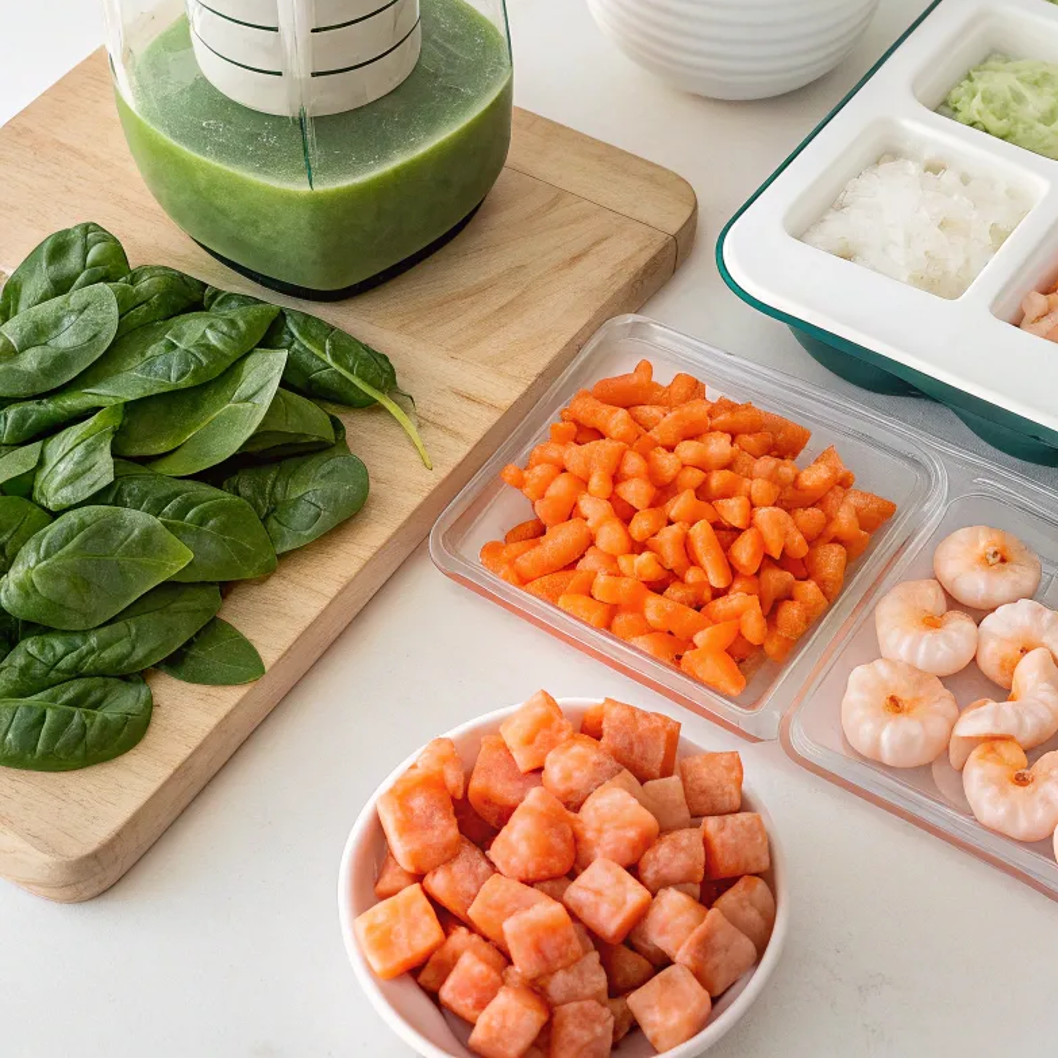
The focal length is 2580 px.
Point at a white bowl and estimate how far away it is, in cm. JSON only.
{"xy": [722, 3], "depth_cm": 89.3}
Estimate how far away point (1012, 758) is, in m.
0.740
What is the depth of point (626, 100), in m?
0.977
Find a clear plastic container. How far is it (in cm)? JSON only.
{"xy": [739, 381], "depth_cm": 85.4}
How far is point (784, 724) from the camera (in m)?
0.754
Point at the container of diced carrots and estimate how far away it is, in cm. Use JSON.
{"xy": [689, 520], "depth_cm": 78.7}
